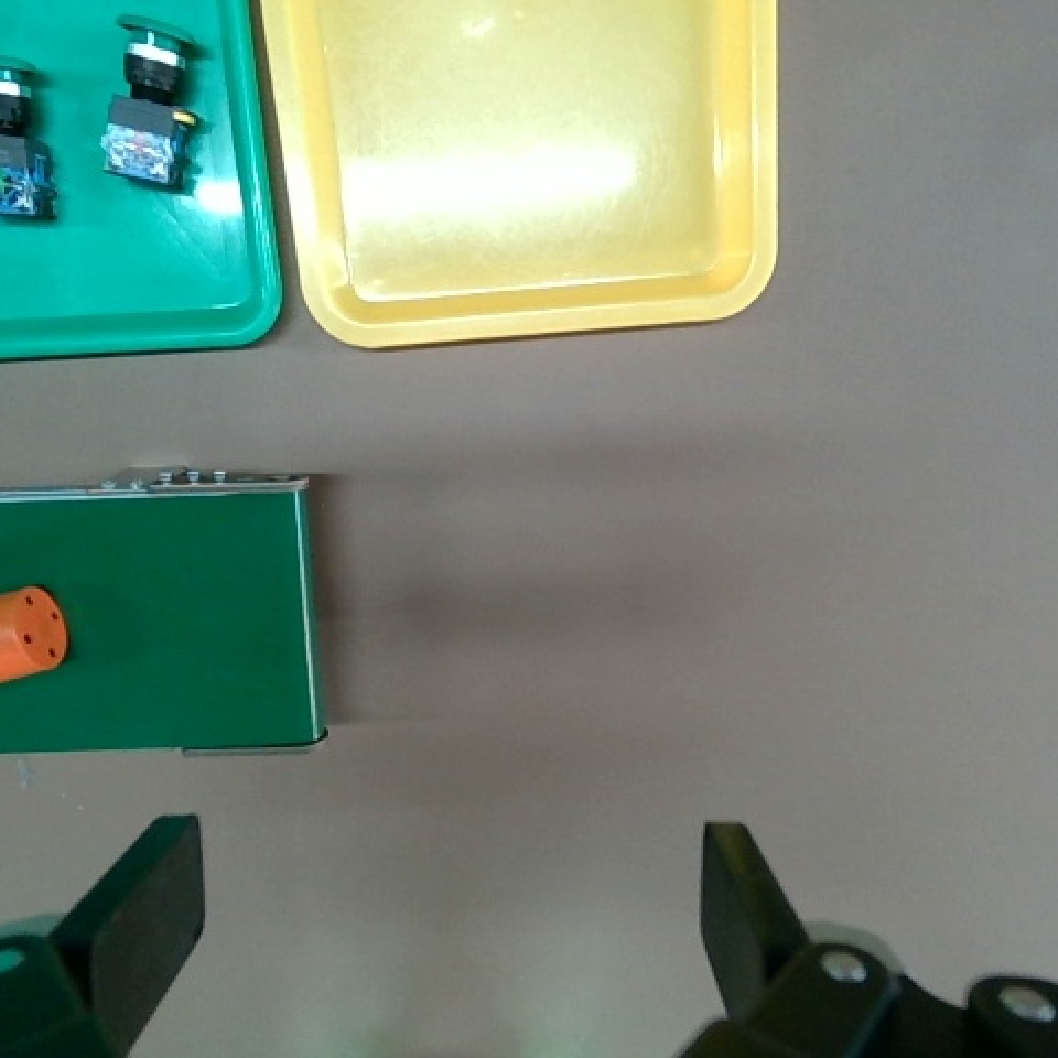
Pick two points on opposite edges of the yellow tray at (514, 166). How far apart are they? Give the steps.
Actual size ≈ 26.4 cm
Edge pixels: (287, 174), (774, 174)
Apparent size = 774 - 287 = 487 px
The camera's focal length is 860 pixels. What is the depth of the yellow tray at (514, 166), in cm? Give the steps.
Distance = focal length × actual size / apparent size = 860 × 26.4 / 487 = 46.6 cm
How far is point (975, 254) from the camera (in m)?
0.503
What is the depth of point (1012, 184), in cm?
49.4
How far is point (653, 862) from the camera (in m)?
0.604
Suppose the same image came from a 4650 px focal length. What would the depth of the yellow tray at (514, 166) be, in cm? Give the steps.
Distance = focal length × actual size / apparent size = 4650 × 26.4 / 487 = 252.1 cm
